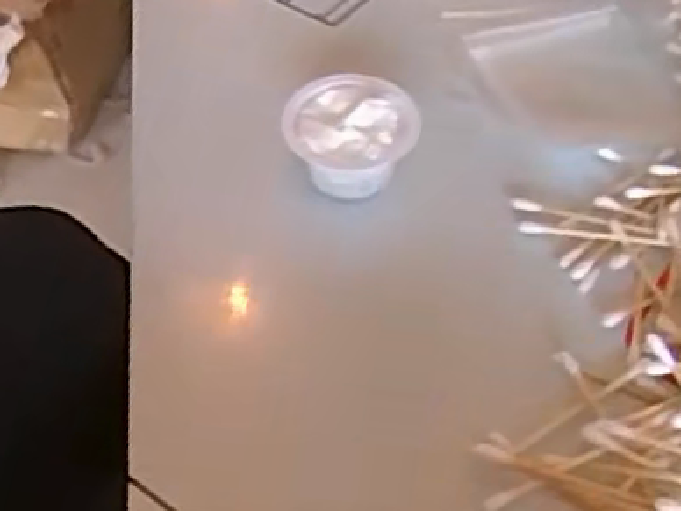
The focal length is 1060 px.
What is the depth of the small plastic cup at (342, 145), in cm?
43.8
